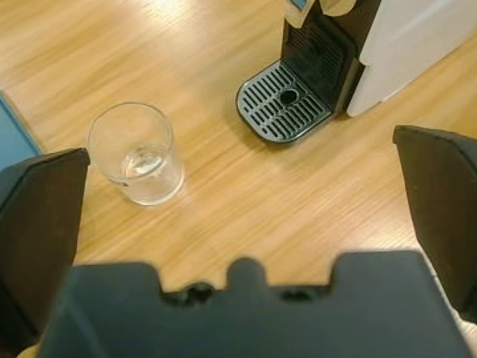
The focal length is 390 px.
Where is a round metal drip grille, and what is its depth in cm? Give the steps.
Pixel: (277, 105)
Opposite edges: (252, 77), (304, 133)
Size in pixels = √((304 − 252)² + (133 − 77)²) = 76 px
True size ≈ 8.1 cm
Distance from the camera = focal length × true size ÷ size in pixels = 390 × 8.1 ÷ 76 = 41.6 cm
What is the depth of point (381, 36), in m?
0.289
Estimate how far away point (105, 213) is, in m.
0.392
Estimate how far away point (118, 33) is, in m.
0.469
